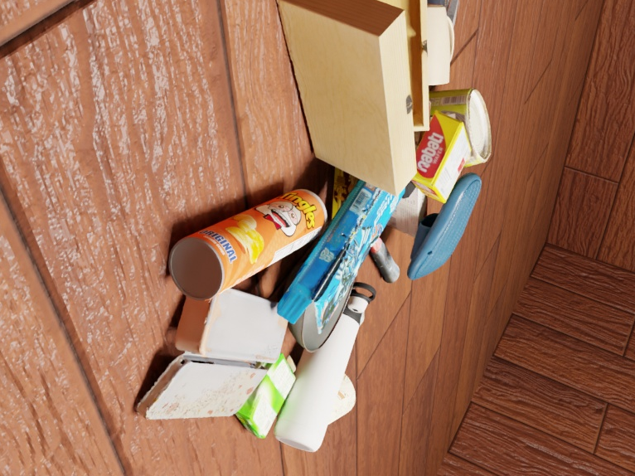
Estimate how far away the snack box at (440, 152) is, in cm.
103.8
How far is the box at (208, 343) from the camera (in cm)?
84.4
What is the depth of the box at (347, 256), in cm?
91.7
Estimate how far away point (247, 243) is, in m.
0.764
